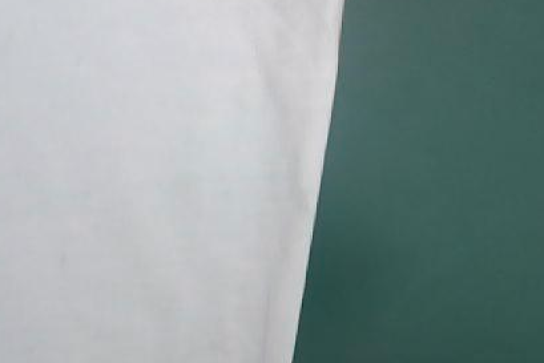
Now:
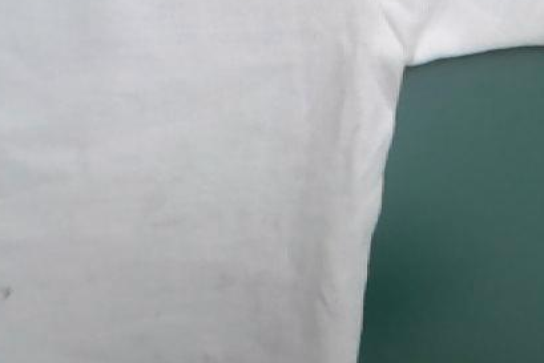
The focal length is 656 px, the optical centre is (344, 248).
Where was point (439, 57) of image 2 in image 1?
out of view
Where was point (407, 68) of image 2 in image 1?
out of view
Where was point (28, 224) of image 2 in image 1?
out of view
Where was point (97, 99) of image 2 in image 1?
out of view
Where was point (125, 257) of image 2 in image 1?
out of view
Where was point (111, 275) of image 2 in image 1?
out of view
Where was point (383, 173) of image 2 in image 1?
out of view
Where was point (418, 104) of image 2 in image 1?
out of view
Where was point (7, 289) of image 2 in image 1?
out of view
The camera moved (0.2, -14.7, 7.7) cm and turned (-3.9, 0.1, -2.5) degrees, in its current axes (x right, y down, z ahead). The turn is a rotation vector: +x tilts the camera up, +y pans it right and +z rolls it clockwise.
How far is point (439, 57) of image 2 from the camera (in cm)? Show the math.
In image 1: out of view, so can't triangulate
Depth by eye ~ 16.4 cm
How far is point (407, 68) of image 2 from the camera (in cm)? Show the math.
In image 1: out of view, so can't triangulate
Depth by eye ~ 16.4 cm
